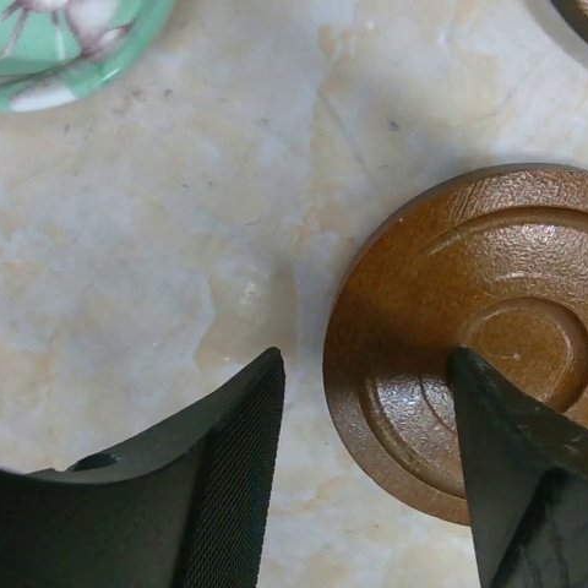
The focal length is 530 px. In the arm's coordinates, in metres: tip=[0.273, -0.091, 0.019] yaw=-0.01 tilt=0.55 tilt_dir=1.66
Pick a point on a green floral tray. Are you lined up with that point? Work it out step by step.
Green floral tray: at (17, 55)
Going straight down, the gripper lands at: (367, 362)
Error right in the image: about -0.084 m
Error up in the image: about 0.080 m
Image right, in the arm's axes = (cos(yaw), sin(yaw)) = (cos(-0.01), sin(-0.01)) = (1.000, -0.010)
Image up, in the arm's axes = (-sin(yaw), cos(yaw)) = (0.010, 1.000)
Move = error right * image right + error up * image up = -0.084 * (1.000, -0.010) + 0.080 * (0.010, 1.000) = (-0.083, 0.081) m
Target = tip + move = (0.273, -0.091) + (-0.083, 0.081) = (0.190, -0.010) m
Length of the move = sqrt((-0.083)^2 + 0.081^2) = 0.116 m
Lined up (within 0.02 m)? 0.116 >= 0.02, so no
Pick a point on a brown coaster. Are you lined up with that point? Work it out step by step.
Brown coaster: at (533, 266)
Going straight down, the gripper lands at: (367, 362)
Error right in the image: about 0.043 m
Error up in the image: about 0.029 m
Image right, in the arm's axes = (cos(yaw), sin(yaw)) = (cos(-0.01), sin(-0.01)) = (1.000, -0.010)
Image up, in the arm's axes = (-sin(yaw), cos(yaw)) = (0.010, 1.000)
Move = error right * image right + error up * image up = 0.043 * (1.000, -0.010) + 0.029 * (0.010, 1.000) = (0.043, 0.029) m
Target = tip + move = (0.273, -0.091) + (0.043, 0.029) = (0.316, -0.062) m
Length of the move = sqrt(0.043^2 + 0.029^2) = 0.052 m
Lined up (within 0.02 m)? 0.052 >= 0.02, so no
